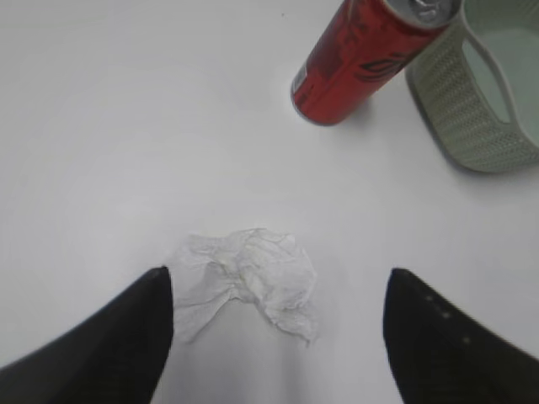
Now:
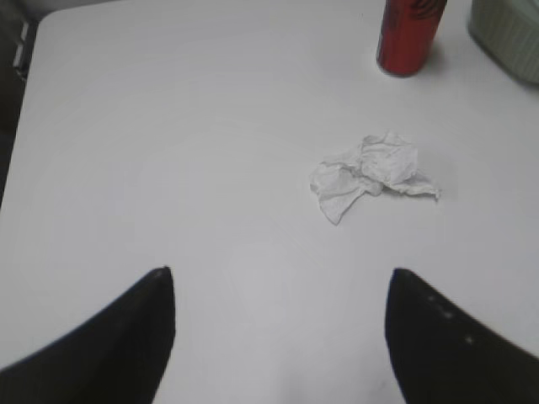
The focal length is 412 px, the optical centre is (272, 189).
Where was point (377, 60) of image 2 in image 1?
[293, 94]
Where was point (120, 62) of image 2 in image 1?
out of view
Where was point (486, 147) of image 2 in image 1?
[398, 247]
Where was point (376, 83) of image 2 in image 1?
[284, 127]
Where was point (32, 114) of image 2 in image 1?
out of view
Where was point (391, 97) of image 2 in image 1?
[299, 153]
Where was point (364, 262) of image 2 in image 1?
out of view
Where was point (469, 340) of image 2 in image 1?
on the gripper
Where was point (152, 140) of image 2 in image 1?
out of view
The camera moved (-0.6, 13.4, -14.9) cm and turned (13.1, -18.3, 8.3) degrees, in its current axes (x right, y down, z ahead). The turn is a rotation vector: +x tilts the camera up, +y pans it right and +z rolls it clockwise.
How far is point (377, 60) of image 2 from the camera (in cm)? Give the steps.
In image 1: (293, 94)
Lens distortion: small
Without the rotation = (293, 94) rotated by (-13.1, 18.3, -8.3) degrees = (421, 175)
Disparity in y = 175 - 60 = 115 px
Pixels from centre = 175 - 189 = -14 px
Depth = (focal length * move down - pixels from centre * move ahead) / disparity = (412 * 13.4 - (-14) * (-14.9)) / 115 = (5520.8 - 208.6) / 115 = 5312.2 / 115 = 46.2 cm
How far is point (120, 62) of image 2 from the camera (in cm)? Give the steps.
In image 1: out of view, so can't triangulate
Estimated depth ≈ 51.4 cm
